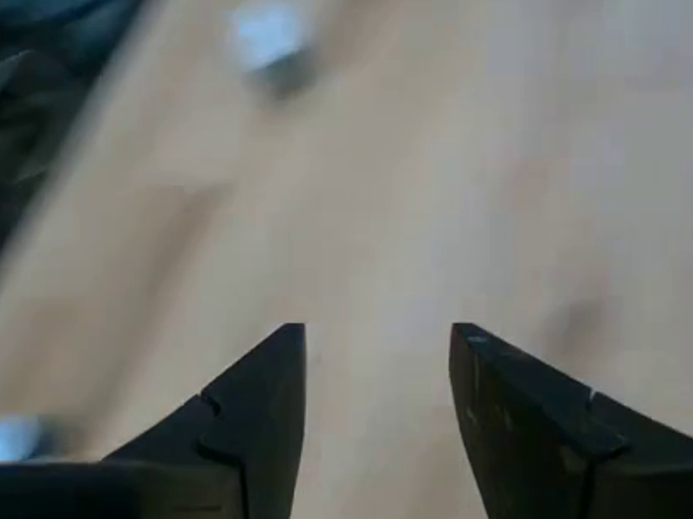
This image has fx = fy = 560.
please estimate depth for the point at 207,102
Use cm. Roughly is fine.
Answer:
27 cm
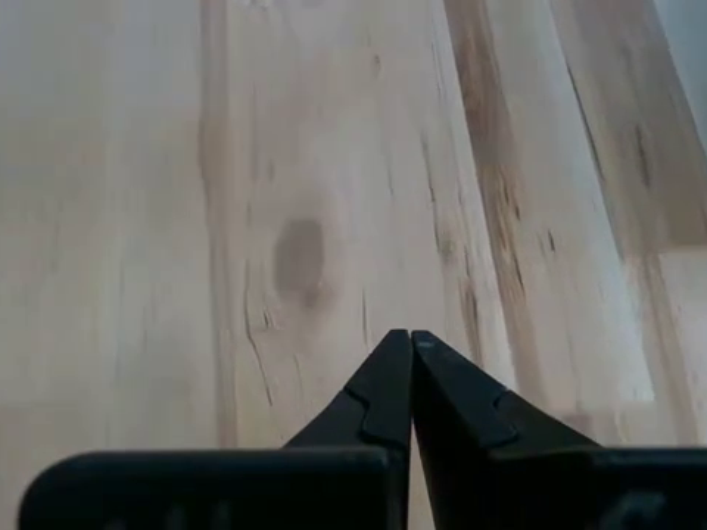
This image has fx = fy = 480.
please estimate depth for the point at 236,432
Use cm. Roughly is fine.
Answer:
15 cm
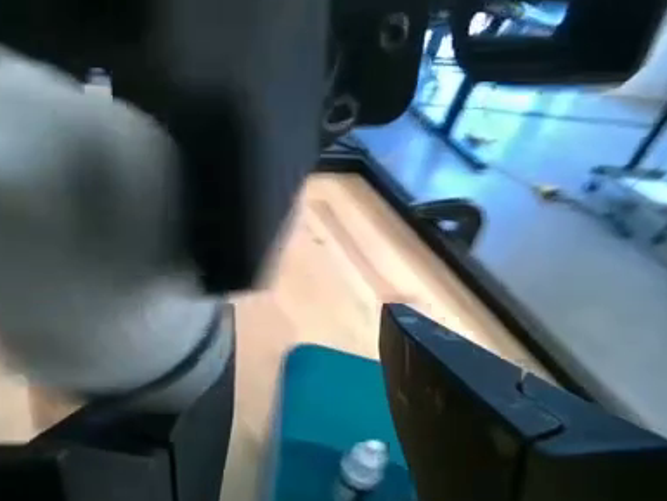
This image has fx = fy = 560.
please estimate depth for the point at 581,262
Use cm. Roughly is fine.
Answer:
262 cm
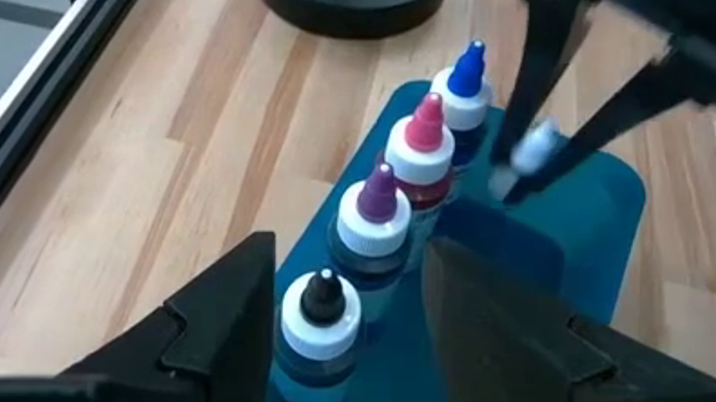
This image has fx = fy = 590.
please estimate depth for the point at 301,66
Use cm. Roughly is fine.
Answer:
39 cm
